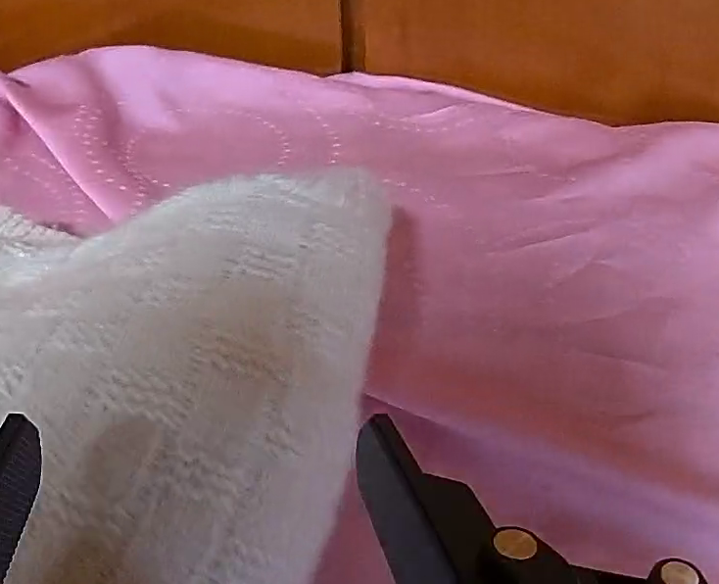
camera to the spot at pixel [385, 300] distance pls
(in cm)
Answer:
It's 28.5 cm away.
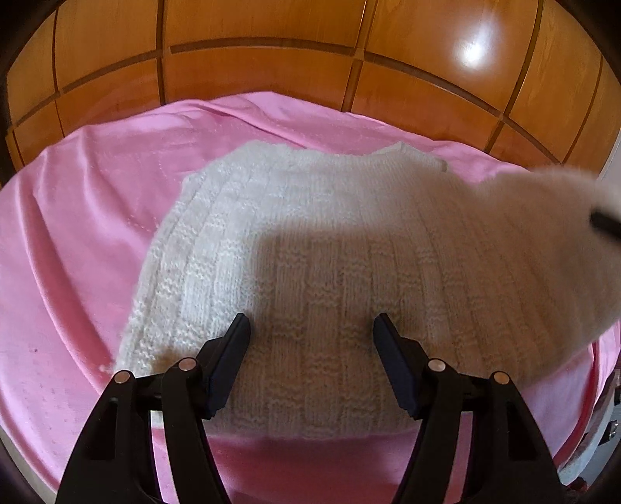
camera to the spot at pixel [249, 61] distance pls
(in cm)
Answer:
It's 33.2 cm away.
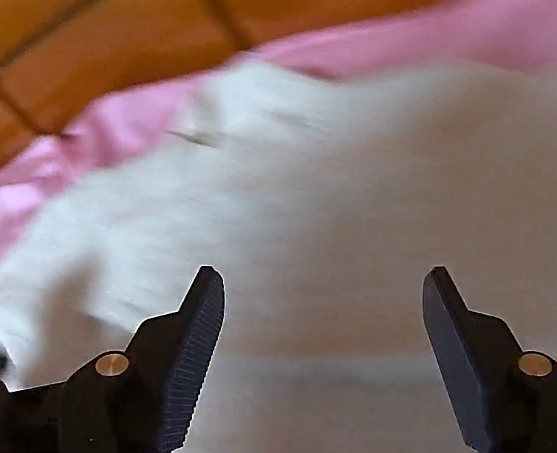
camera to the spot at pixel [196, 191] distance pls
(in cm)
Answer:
It's 32.5 cm away.
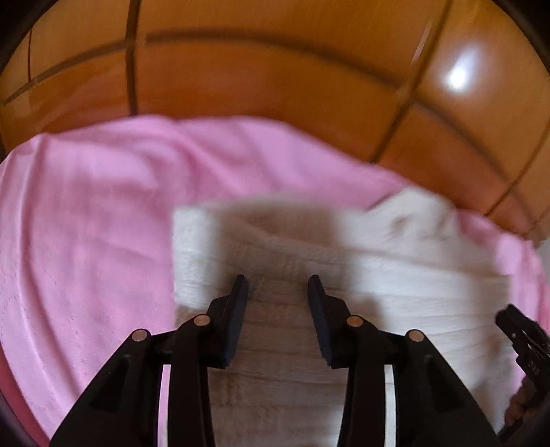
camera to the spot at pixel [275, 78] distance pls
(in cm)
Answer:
It's 23.2 cm away.
